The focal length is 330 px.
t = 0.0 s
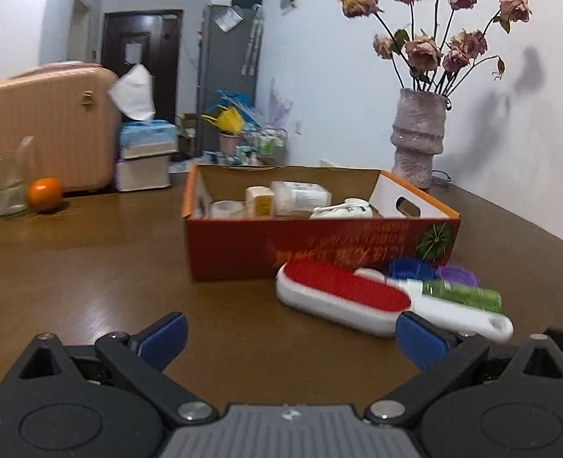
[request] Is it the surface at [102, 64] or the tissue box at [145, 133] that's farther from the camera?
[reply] the surface at [102, 64]
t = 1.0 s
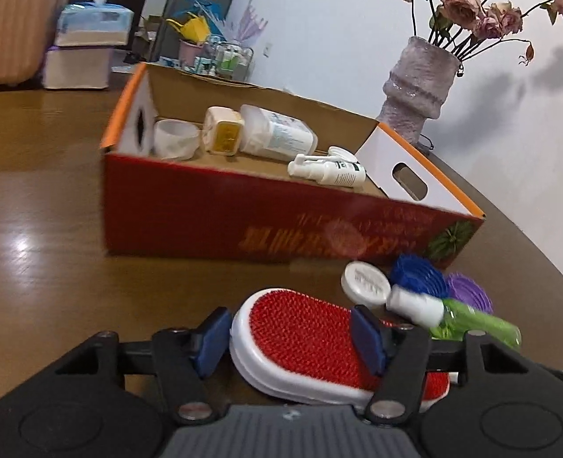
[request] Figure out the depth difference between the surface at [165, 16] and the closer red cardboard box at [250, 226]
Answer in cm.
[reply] 208.2 cm
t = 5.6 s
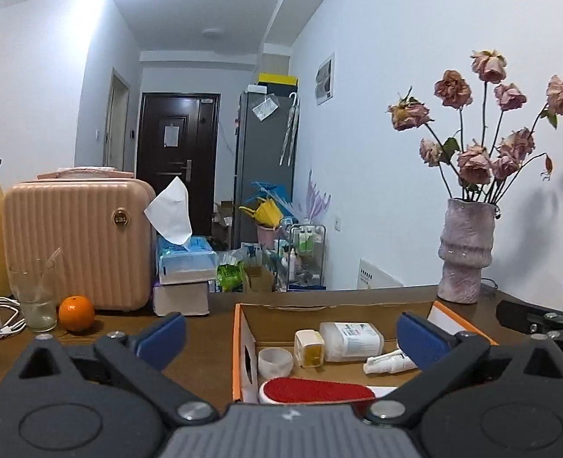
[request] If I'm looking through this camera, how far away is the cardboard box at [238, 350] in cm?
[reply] 33.3 cm
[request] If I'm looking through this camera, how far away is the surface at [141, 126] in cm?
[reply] 432.7 cm
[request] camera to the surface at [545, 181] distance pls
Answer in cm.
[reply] 62.4 cm
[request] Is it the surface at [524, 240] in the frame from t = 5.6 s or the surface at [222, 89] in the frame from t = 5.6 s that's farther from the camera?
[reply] the surface at [222, 89] in the frame from t = 5.6 s
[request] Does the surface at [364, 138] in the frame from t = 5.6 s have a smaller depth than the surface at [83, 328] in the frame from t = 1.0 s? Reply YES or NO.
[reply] NO
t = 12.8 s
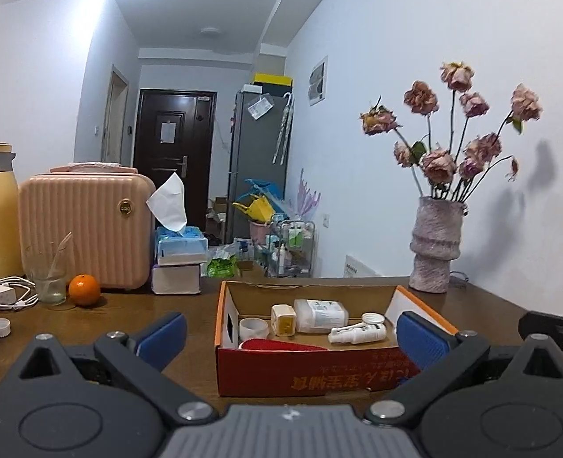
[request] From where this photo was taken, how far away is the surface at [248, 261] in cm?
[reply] 271.0 cm
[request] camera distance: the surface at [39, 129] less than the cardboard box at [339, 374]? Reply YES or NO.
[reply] NO
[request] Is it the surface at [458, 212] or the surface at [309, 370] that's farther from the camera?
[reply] the surface at [458, 212]
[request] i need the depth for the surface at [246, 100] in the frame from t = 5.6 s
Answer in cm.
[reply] 297.5 cm
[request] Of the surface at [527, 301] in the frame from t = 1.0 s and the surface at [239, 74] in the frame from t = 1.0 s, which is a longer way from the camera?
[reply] the surface at [239, 74] in the frame from t = 1.0 s
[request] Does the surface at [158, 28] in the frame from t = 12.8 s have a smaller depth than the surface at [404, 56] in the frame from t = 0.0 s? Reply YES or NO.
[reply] NO
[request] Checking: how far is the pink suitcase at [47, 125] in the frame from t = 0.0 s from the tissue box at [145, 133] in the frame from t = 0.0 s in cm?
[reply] 19.5 cm
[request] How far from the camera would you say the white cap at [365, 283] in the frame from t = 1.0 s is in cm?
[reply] 23.6 cm
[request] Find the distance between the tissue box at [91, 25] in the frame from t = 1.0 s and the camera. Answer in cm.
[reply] 31.7 cm
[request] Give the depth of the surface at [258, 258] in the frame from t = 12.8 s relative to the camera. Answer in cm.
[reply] 276.5 cm
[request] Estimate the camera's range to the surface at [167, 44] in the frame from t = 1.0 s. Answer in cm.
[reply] 245.3 cm
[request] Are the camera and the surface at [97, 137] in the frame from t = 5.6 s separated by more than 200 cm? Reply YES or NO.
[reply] YES
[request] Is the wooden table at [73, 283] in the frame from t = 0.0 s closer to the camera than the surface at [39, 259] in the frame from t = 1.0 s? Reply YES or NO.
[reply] NO
